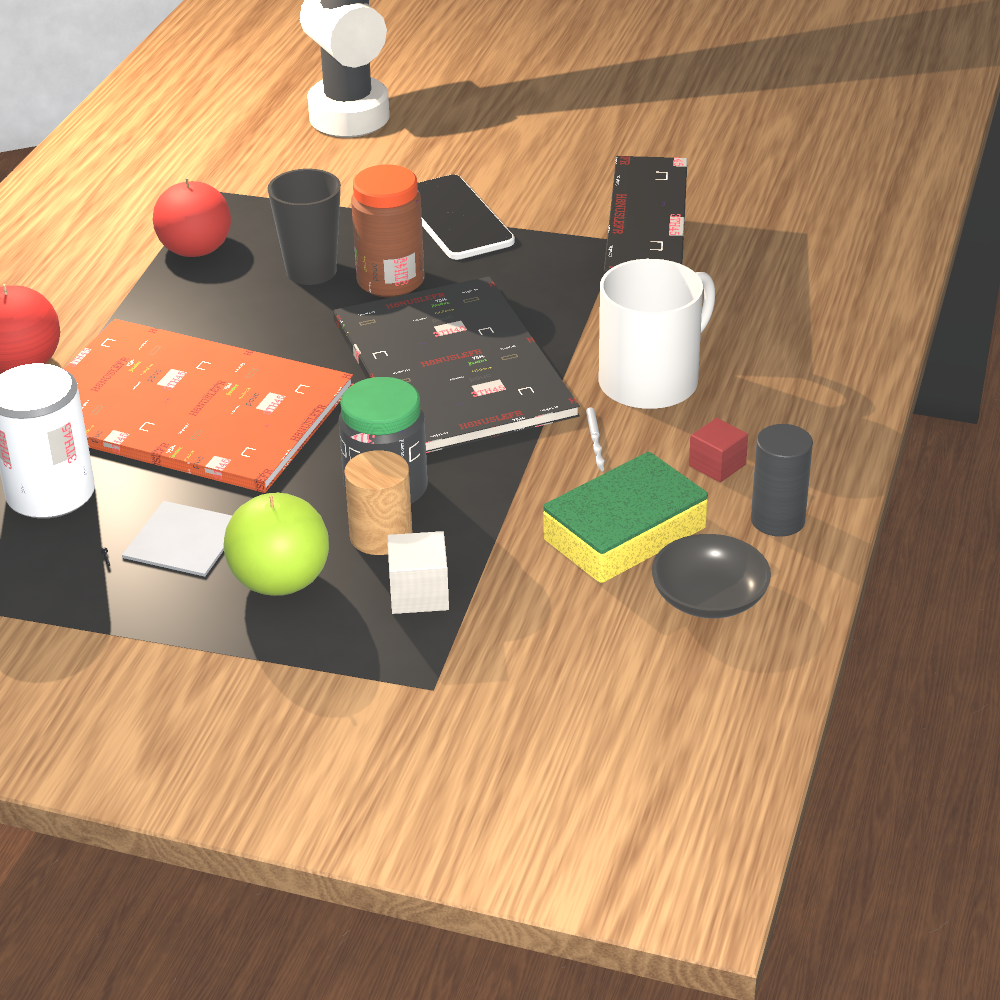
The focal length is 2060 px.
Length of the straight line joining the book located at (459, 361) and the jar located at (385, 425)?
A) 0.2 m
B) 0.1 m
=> A
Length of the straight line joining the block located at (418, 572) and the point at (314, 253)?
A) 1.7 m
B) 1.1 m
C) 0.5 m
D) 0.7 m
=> C
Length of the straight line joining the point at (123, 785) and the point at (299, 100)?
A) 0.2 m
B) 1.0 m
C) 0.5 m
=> B
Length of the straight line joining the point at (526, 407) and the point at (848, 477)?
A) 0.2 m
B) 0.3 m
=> B
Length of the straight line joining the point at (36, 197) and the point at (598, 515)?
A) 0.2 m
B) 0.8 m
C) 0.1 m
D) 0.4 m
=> B
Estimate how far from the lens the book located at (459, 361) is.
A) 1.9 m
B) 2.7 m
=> A
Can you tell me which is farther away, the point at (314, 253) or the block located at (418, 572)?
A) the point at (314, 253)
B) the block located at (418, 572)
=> A
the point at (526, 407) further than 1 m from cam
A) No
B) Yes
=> B
